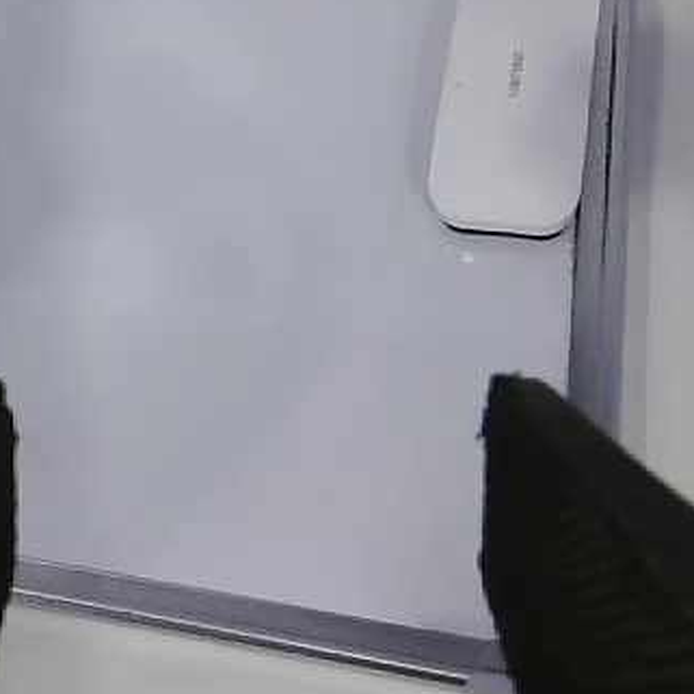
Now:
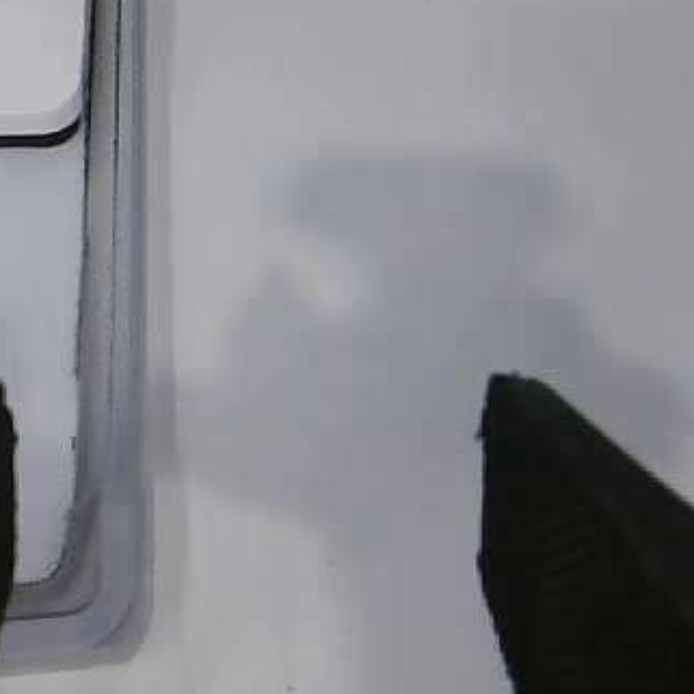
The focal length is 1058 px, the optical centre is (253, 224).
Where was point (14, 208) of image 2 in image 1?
[509, 298]
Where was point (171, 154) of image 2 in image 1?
[651, 256]
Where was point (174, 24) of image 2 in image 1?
[661, 112]
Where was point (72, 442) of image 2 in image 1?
hidden
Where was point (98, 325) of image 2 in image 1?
hidden
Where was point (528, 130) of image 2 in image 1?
out of view
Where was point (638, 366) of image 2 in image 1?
out of view
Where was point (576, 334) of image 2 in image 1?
out of view
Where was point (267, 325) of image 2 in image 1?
out of view
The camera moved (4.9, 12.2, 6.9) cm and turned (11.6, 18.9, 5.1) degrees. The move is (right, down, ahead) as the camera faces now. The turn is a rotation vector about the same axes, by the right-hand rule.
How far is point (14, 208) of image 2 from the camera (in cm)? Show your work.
Same point in image 1: (509, 298)
Lens distortion: small
With the camera's turn undone = (509, 298) rotated by (-11.6, -18.9, -5.1) degrees = (172, 508)
Disparity in y = 508 - 208 = 300 px
Pixels from centre = 508 - 224 = 284 px
Depth = (focal length × move down - pixels from centre × move ahead) / disparity = (1058 × 12.2 - 284 × 6.9) / 300 = (12907.6 - 1959.6) / 300 = 10948 / 300 = 36.5 cm
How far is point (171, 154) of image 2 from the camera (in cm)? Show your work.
Same point in image 1: (651, 256)
Lens distortion: small
With the camera's turn undone = (651, 256) rotated by (-11.6, -18.9, -5.1) degrees = (299, 448)
Disparity in y = 448 - 154 = 294 px
Pixels from centre = 448 - 224 = 224 px
Depth = (focal length × move down - pixels from centre × move ahead) / disparity = (1058 × 12.2 - 224 × 6.9) / 294 = (12907.6 - 1545.6) / 294 = 11362 / 294 = 38.6 cm
